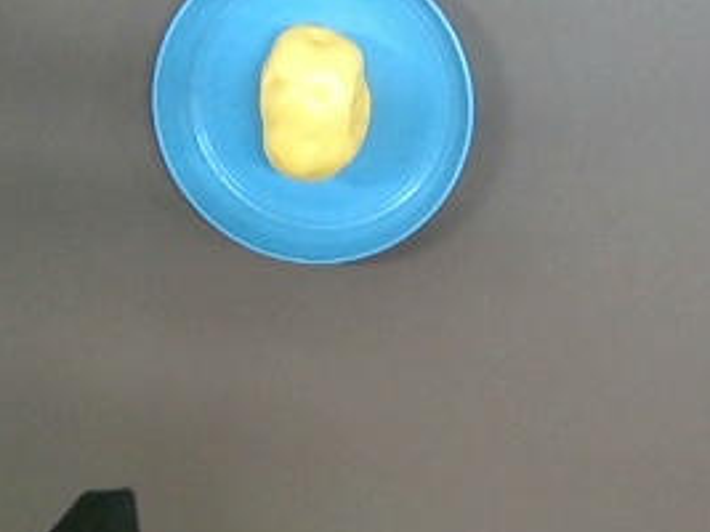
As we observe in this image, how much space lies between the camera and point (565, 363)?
682mm

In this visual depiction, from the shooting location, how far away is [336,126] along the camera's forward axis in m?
0.612

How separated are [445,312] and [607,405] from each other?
0.125 m

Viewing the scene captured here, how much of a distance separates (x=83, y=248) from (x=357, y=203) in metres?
0.191

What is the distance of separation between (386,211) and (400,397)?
0.435ft

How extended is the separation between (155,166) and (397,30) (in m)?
0.185

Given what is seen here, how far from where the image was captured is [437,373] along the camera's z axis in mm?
701

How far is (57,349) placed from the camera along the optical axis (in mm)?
747

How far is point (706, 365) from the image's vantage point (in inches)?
26.15

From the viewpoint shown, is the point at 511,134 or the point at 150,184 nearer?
the point at 511,134

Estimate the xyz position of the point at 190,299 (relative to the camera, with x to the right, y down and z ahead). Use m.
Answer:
(-0.107, 0.020, 0.718)

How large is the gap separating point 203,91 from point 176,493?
285 millimetres

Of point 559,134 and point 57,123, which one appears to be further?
point 57,123

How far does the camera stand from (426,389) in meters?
0.706

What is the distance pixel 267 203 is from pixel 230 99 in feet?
0.230

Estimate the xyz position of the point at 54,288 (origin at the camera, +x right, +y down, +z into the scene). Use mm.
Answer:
(-198, 12, 734)

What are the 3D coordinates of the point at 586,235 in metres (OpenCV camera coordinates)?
(0.149, -0.019, 0.654)

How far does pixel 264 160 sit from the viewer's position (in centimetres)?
66.8

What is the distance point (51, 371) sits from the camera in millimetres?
752

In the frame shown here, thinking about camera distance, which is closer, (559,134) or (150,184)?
(559,134)

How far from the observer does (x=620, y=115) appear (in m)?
0.627
